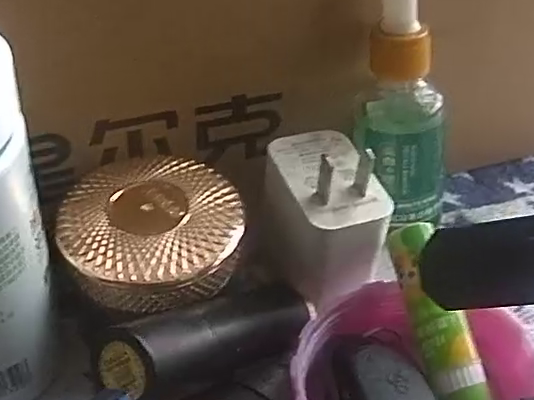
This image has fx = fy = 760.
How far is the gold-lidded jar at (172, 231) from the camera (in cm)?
20.5
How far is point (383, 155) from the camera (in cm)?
23.3
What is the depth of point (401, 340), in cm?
20.7
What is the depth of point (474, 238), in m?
0.148
